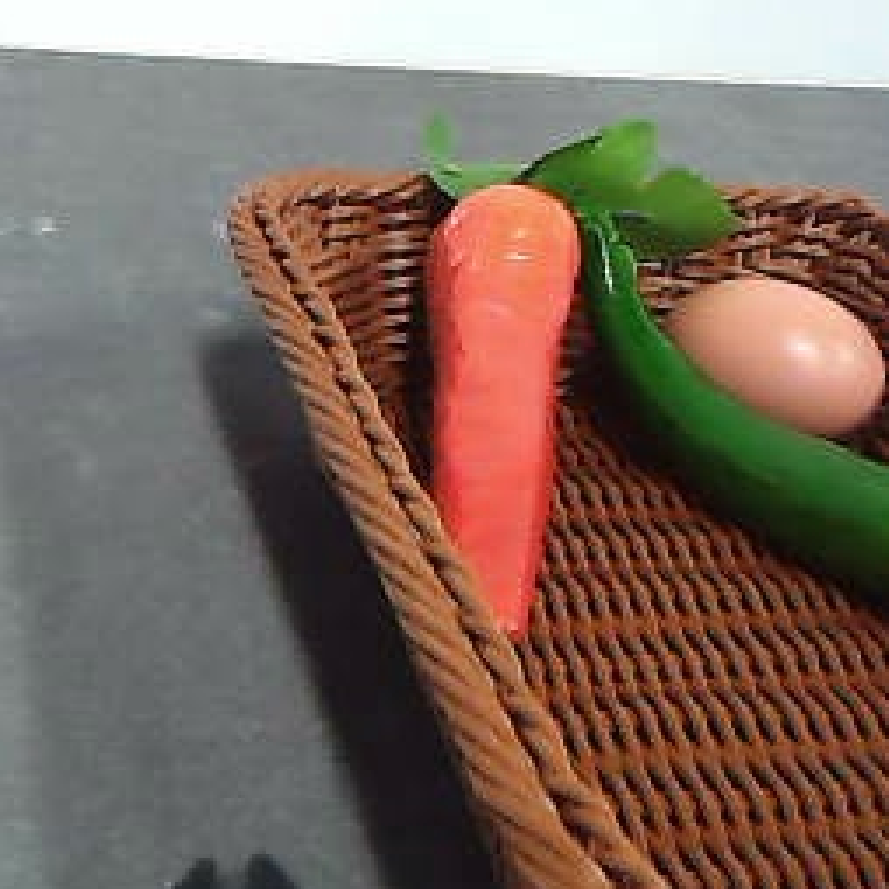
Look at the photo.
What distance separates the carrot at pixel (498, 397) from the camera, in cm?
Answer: 36.5cm
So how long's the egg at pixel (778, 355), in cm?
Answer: 5.6cm
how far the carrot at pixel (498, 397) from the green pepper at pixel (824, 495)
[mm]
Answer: 80mm
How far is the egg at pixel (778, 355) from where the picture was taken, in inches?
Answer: 16.2in
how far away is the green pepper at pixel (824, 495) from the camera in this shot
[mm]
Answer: 371mm
